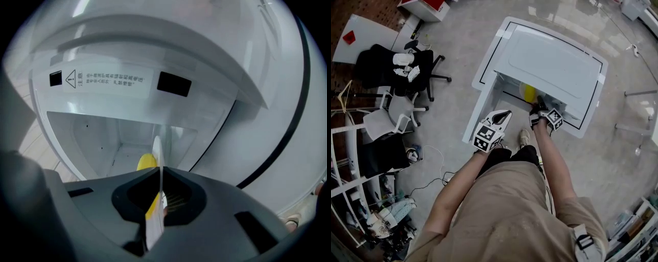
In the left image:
(1) If I'm looking through this camera, how far away is the point at 112,161? In inches, please.
Solution: 12.0 inches
(2) From where the camera sits, does the point at 127,143 lie nearer than the point at 111,134? (Y/N)
Solution: N
(3) Order the point at 111,167 and the point at 92,147 by distance to the camera: which is closest?
Solution: the point at 92,147
(4) Checking: how far is the point at 92,147 from the point at 127,143? In inches, please.
Solution: 8.8 inches
(5) Depth reading at the point at 95,162? In inches, please.
Solution: 8.0 inches
(6) Has the point at 114,138 got more than 11 inches of space between it and the camera? (Y/N)
Solution: Y
(7) In the actual world, the point at 111,134 is how far from the point at 112,161? In inches, please.
Solution: 4.9 inches
